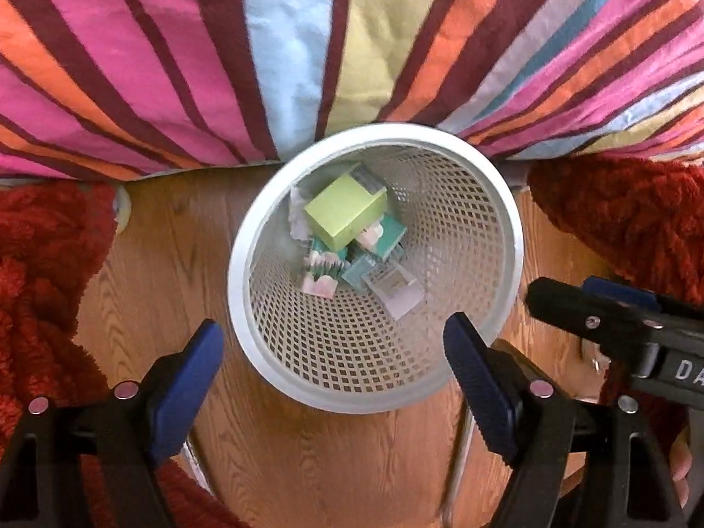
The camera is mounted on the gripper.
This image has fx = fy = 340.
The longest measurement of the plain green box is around 94 millimeters.
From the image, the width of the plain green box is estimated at 62 millimeters.
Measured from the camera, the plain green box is 366 millimeters away.
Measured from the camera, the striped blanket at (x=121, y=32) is 82 millimeters away.
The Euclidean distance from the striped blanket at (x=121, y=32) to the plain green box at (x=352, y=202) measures 301 millimeters.
